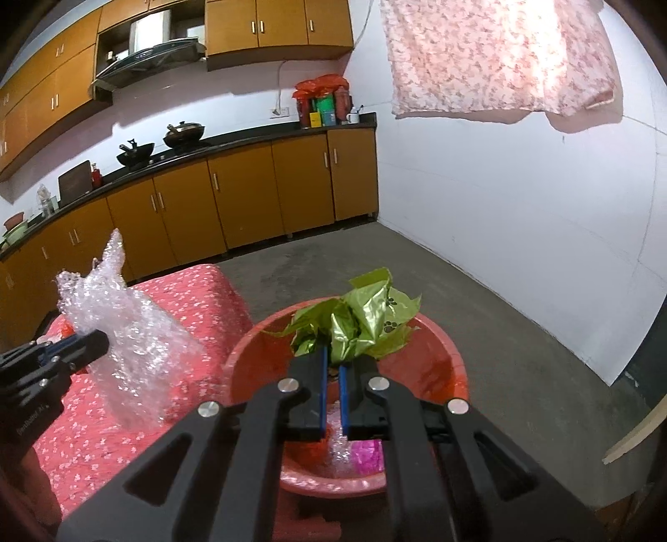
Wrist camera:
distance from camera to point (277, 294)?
Approximately 129.2 cm.
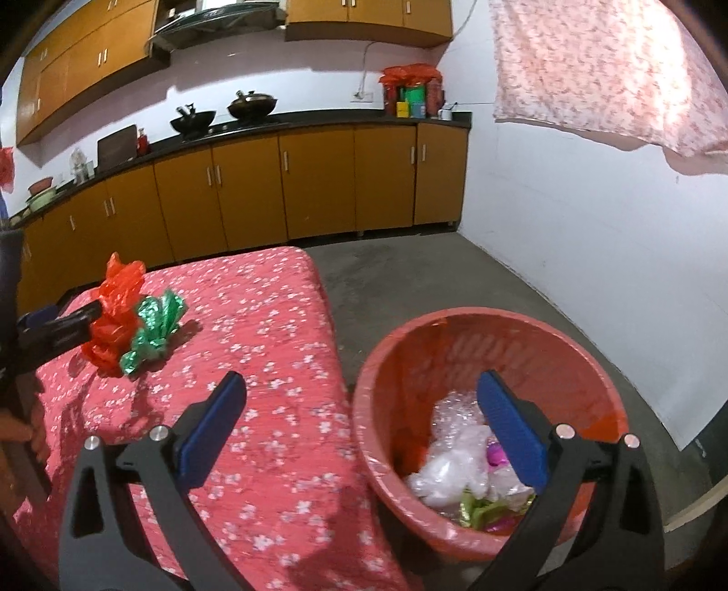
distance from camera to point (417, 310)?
Approximately 115.8 cm.
